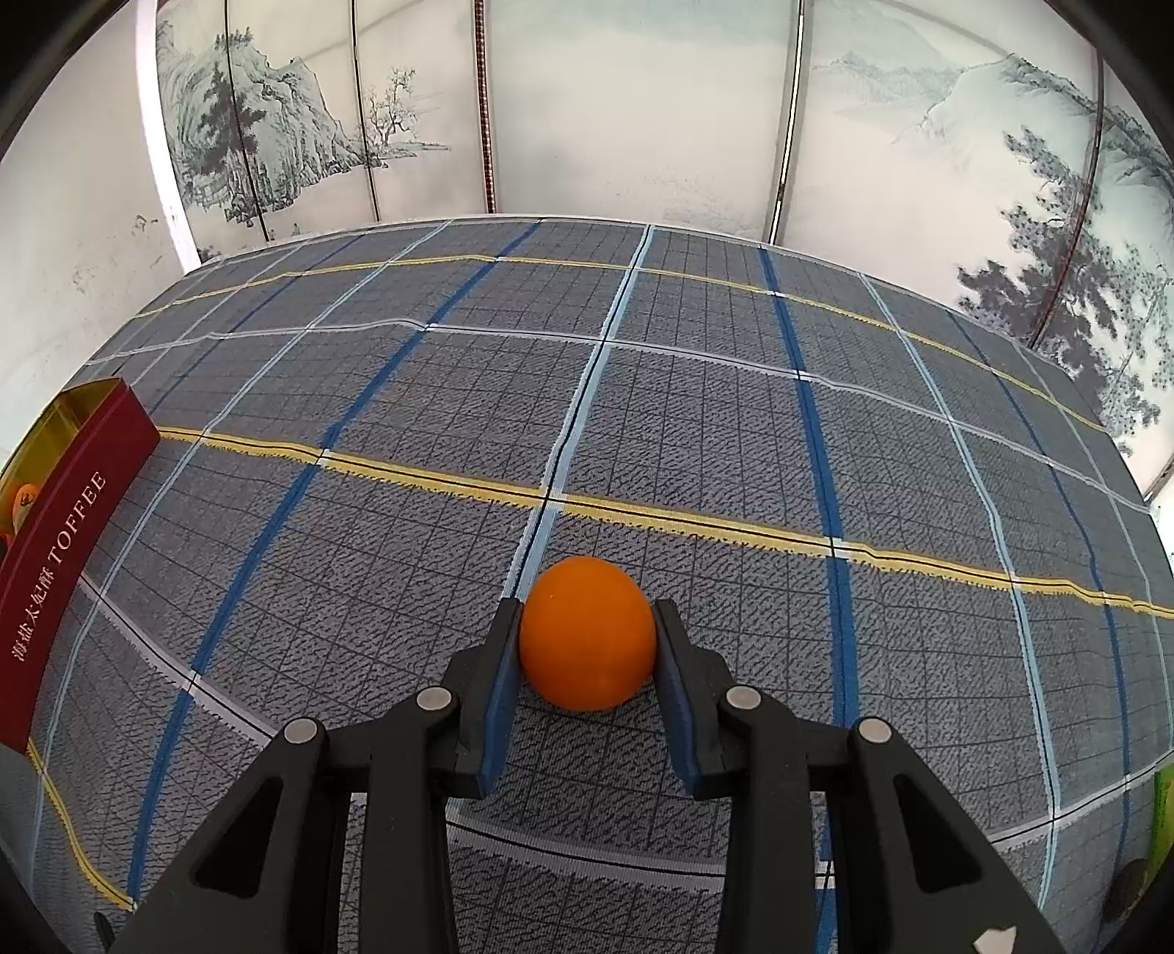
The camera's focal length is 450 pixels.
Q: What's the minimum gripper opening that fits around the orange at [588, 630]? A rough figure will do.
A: 3 cm
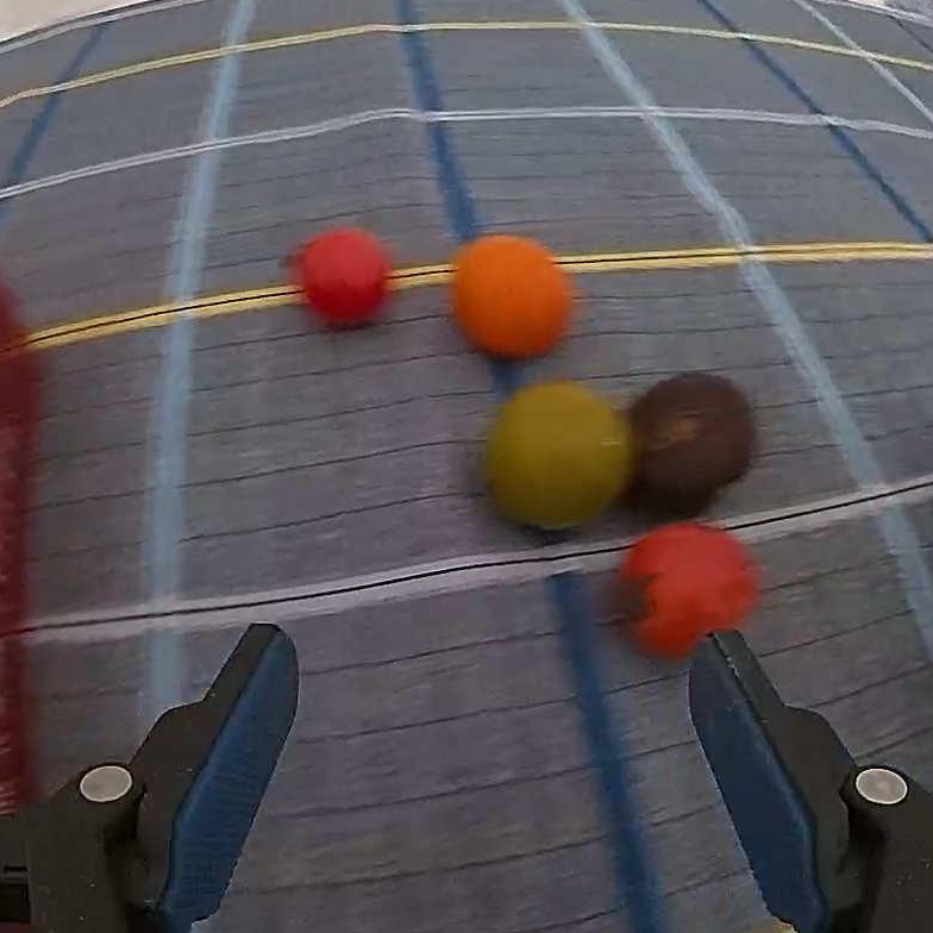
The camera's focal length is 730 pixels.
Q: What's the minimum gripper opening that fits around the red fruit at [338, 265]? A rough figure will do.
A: 3 cm
